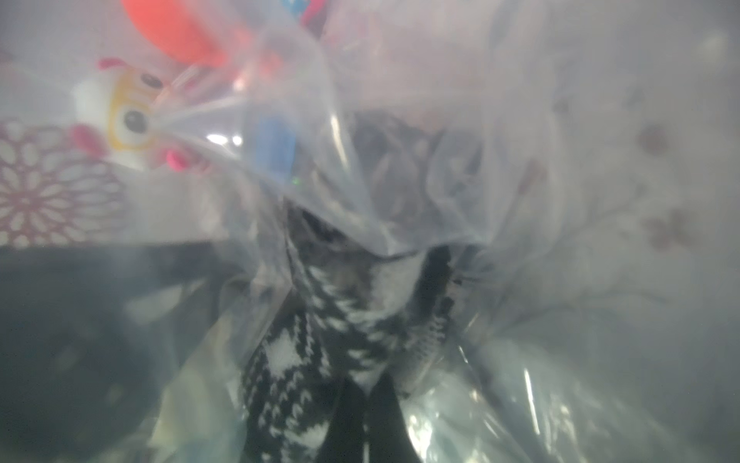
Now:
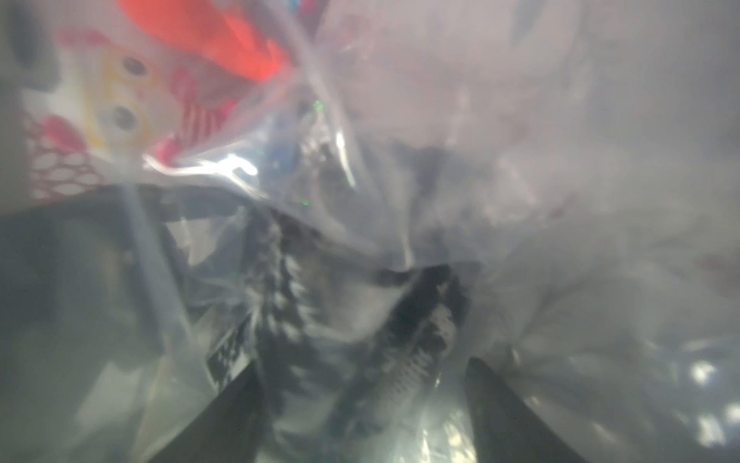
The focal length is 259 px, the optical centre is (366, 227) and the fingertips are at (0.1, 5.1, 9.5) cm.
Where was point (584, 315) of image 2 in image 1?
[551, 278]
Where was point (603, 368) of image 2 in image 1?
[565, 322]
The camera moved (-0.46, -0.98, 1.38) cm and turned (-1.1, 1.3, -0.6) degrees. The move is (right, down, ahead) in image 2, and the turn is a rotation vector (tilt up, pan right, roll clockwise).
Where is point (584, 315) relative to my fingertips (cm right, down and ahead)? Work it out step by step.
In image 1: (551, 278)
Lens distortion: small
With the camera's turn undone = (551, 278) rotated by (1.1, -1.3, 0.6) degrees = (541, 274)
Disparity in x = 541 - 584 = -43 px
Pixels from centre = 541 - 366 = 175 px
Depth = (focal length · move right - pixels from centre · move ahead) / disparity = (259 · (-0.46) - 175 · 1.38) / (-43) = (-119.14 - 241.5) / (-43) = -360.64 / (-43) = 8.4 cm
Right of the camera ≈ 7.1 cm
Down from the camera ≈ 2.6 cm
From the fingertips = (right, down, depth) - fingertips = (7.1, 2.6, 8.4) - (0.1, 5.1, 9.5) = (7.0, -2.5, -1.1) cm
Between the fingers? no
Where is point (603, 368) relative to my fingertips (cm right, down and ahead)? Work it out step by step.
In image 1: (565, 322)
Lens distortion: small
With the camera's turn undone = (565, 322) rotated by (1.1, -1.3, 0.6) degrees = (554, 317)
Disparity in y = 317 - 368 = -51 px
Pixels from centre = 317 - 227 = 90 px
Depth = (focal length · move down - pixels from centre · move ahead) / disparity = (259 · (-0.98) - 90 · 1.38) / (-51) = (-253.82 - 124.2) / (-51) = -378.02 / (-51) = 7.4 cm
Right of the camera ≈ 6.8 cm
Down from the camera ≈ 3.8 cm
From the fingertips = (right, down, depth) - fingertips = (6.8, 3.8, 7.4) - (0.1, 5.1, 9.5) = (6.7, -1.3, -2.1) cm
Between the fingers? no
